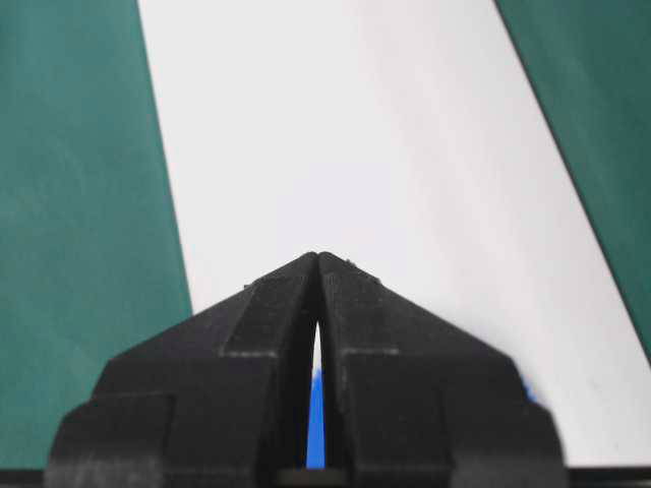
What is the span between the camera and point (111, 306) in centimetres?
33.2

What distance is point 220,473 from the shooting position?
0.063 metres

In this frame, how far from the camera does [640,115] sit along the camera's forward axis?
38.3 centimetres

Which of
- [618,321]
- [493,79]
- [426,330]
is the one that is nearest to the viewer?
[426,330]

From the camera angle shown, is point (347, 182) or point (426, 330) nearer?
point (426, 330)

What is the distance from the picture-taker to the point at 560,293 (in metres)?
0.338

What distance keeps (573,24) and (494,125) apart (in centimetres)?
9.4

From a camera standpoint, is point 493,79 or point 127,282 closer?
point 127,282

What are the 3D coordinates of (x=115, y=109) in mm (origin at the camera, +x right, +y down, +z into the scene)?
(-116, -82, 373)

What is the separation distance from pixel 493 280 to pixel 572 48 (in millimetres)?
163

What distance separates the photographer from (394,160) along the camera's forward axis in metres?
0.363

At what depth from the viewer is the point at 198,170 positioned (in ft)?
1.169

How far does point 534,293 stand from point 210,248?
168 millimetres

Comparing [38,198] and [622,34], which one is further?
[622,34]

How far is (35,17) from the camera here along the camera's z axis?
1.294 feet

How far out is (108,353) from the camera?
1.061ft

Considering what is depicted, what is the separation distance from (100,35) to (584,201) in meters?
0.295

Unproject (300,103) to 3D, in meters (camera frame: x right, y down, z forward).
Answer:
(-0.012, -0.085, 0.374)

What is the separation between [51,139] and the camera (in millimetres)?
365

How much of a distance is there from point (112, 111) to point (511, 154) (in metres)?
0.224

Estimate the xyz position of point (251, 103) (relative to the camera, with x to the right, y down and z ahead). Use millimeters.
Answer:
(-39, -85, 373)

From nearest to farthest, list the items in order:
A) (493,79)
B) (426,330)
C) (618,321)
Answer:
1. (426,330)
2. (618,321)
3. (493,79)
